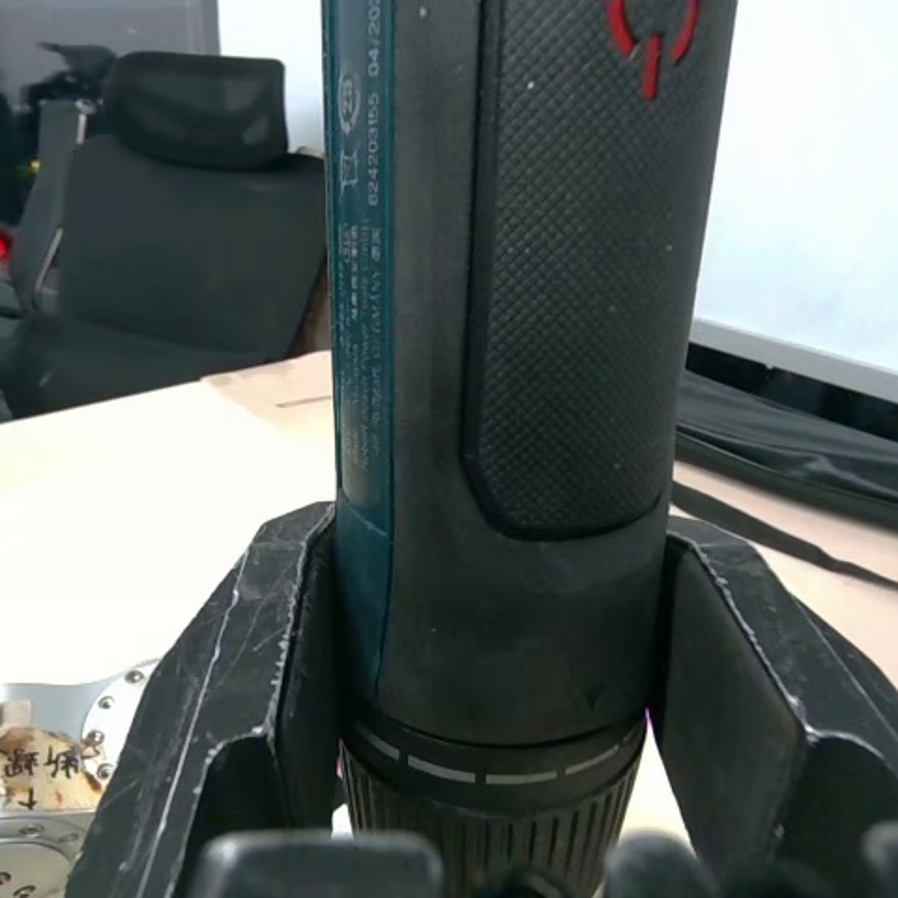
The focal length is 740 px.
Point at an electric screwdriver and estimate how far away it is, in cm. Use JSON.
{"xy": [521, 144], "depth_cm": 5.7}
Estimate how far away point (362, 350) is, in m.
0.066
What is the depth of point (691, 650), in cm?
7.4
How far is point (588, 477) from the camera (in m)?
0.066
